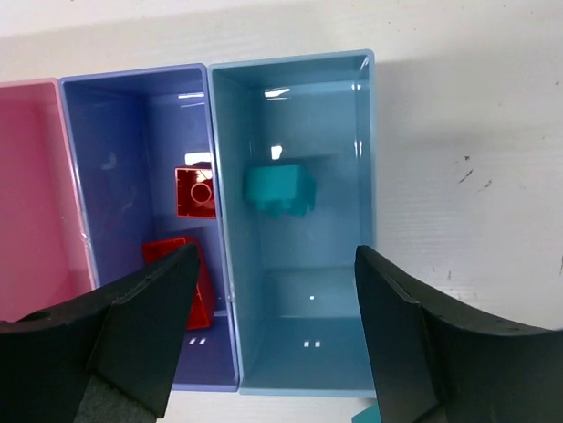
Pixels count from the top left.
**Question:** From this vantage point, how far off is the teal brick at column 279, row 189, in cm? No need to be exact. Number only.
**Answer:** 20

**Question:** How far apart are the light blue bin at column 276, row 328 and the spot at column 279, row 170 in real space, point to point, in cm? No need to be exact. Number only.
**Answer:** 11

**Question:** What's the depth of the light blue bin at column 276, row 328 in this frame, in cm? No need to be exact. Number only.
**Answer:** 24

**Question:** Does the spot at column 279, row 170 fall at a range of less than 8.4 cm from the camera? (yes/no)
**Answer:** No.

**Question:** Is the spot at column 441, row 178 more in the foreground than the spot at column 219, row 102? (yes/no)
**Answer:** No.

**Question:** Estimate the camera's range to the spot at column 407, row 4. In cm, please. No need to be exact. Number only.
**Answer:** 21

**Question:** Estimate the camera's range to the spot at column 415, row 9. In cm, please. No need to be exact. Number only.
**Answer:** 21

